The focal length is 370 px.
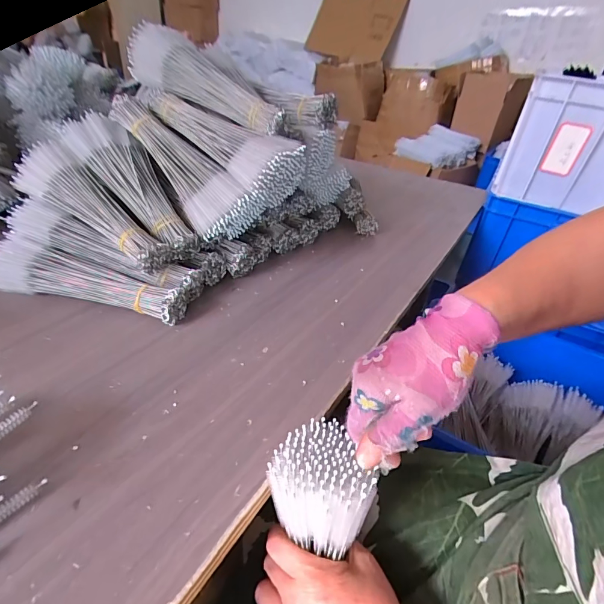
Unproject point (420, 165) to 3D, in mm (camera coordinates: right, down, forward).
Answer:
(718, -824, 2244)

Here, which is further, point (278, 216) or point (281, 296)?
point (278, 216)

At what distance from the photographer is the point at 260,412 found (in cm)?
35.6

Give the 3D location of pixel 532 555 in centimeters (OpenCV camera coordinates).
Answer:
(14.8, 16.2, 23.8)

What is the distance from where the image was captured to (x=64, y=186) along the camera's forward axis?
48.0 centimetres

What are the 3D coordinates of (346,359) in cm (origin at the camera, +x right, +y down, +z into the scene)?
(5.0, 6.5, 42.2)

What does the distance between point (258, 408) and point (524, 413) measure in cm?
67.8

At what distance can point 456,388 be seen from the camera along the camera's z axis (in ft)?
0.804

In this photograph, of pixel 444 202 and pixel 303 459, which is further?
pixel 444 202

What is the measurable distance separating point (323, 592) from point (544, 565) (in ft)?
0.482

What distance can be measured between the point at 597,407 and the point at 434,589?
2.158ft

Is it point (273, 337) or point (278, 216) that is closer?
point (273, 337)

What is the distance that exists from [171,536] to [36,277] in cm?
36.0

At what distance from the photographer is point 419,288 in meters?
0.553

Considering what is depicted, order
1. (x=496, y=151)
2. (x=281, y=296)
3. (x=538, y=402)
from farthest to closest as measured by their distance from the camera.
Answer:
1. (x=496, y=151)
2. (x=538, y=402)
3. (x=281, y=296)

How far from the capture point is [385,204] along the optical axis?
3.102 feet

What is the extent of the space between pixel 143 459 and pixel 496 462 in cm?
35.1

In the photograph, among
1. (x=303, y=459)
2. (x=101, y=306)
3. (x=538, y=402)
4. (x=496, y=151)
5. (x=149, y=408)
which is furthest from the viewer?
(x=496, y=151)

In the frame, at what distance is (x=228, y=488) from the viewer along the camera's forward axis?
292 millimetres

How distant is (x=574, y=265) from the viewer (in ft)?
0.909

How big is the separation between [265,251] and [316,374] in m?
0.258

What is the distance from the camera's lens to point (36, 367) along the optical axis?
376 mm

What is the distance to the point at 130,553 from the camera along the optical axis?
0.251 metres
